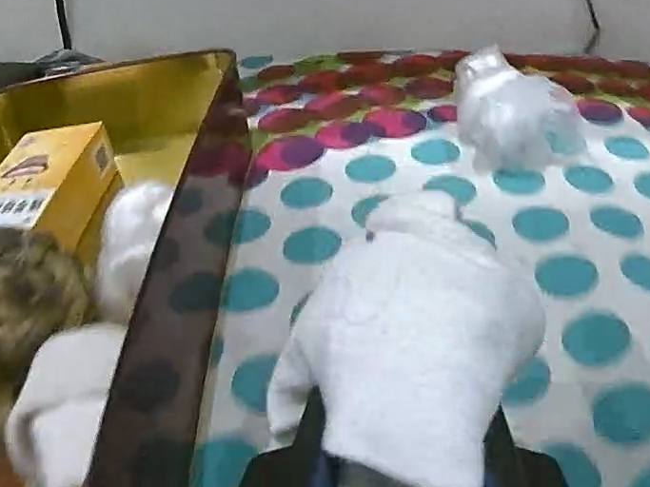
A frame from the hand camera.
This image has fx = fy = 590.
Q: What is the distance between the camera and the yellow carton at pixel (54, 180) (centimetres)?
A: Estimated at 22.3 centimetres.
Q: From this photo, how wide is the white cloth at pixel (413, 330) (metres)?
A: Just about 0.045 metres.
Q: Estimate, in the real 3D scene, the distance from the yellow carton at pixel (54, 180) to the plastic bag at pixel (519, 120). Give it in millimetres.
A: Around 209 millimetres.
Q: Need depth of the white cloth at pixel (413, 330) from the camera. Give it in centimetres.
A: That's 11.0 centimetres.
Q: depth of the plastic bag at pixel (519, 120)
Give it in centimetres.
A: I'd say 25.5 centimetres.
